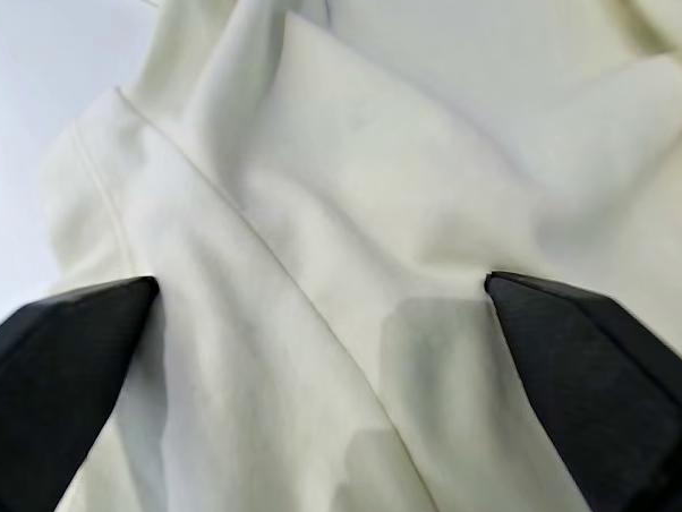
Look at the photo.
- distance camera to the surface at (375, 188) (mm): 101
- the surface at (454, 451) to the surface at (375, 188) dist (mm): 70
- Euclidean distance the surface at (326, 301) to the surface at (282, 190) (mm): 36
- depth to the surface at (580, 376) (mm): 60
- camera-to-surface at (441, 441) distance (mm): 74
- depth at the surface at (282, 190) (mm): 102
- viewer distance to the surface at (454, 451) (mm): 74
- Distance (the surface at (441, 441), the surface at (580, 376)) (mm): 32
